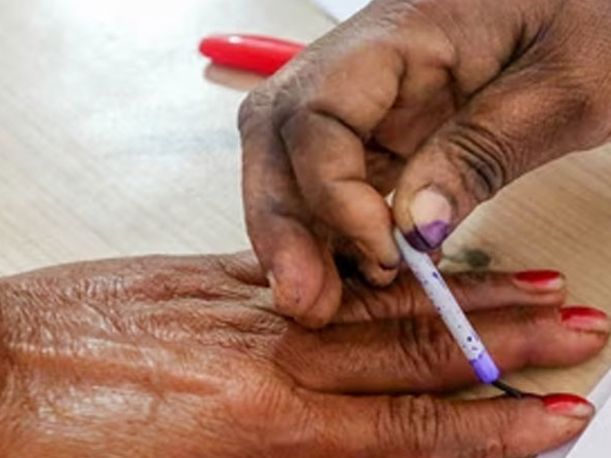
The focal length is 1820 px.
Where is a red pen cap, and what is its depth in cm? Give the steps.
Pixel: (249, 51)
Edges: (198, 48), (304, 48)
Apparent size = 304 − 198 = 106 px
Actual size ≈ 3.1 cm
Distance from the camera = focal length × actual size / apparent size = 1820 × 3.1 / 106 = 53.2 cm
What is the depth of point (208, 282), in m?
0.453
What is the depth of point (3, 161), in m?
0.499
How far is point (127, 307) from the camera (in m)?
0.439
